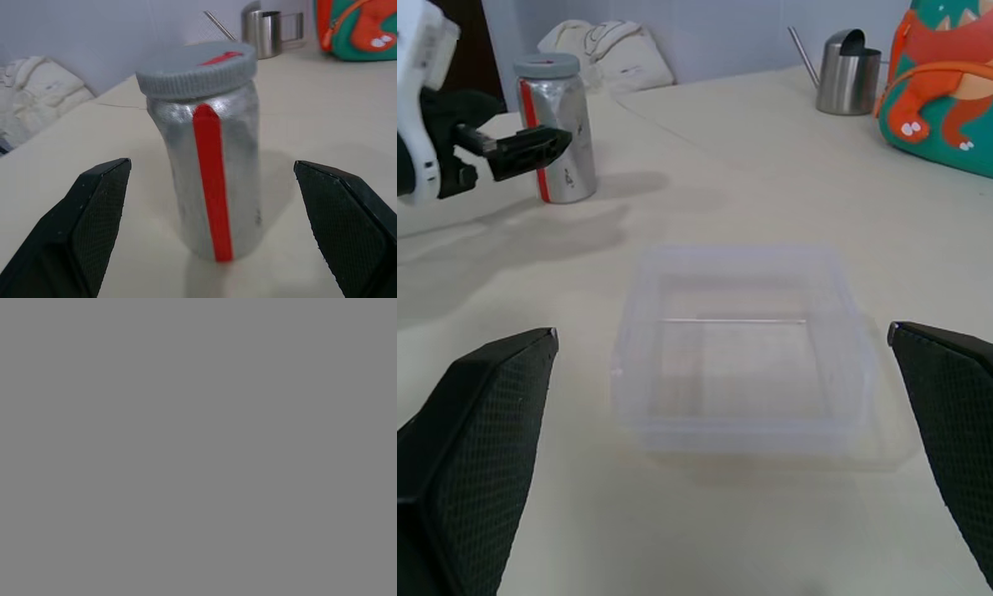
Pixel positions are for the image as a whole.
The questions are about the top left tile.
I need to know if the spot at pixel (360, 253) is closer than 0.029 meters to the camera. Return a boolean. false
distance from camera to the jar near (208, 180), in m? 0.118
